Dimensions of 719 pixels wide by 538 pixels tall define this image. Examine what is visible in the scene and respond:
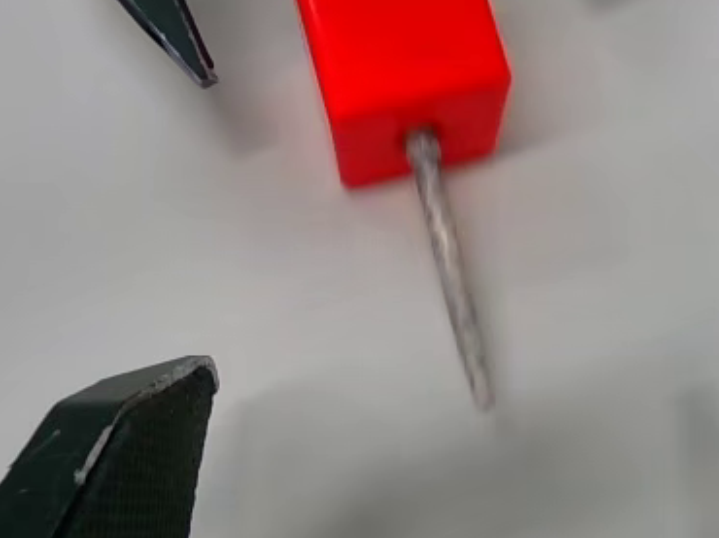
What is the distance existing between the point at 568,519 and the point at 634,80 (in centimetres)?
8.0

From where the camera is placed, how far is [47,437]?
0.071m

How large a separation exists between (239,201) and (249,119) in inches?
0.62

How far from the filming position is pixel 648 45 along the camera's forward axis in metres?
0.142

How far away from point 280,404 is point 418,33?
0.062m

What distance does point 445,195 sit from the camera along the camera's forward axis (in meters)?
0.126

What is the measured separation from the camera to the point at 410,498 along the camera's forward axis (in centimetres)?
11.9

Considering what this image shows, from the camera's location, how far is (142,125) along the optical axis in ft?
0.466

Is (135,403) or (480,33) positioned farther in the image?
(480,33)

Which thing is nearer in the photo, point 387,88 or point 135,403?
point 135,403

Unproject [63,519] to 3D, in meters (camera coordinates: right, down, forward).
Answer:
(-0.024, 0.020, 0.061)

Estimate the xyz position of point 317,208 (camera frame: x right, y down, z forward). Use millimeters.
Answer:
(-7, -10, 135)

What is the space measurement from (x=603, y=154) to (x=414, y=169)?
0.037 m

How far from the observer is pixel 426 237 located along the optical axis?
0.133m

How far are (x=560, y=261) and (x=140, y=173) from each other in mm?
76

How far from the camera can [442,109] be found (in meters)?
0.118

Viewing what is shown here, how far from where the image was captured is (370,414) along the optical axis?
0.404ft

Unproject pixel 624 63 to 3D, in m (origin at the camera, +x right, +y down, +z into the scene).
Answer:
(0.049, -0.038, 0.141)

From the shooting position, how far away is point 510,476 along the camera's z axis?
4.71 inches
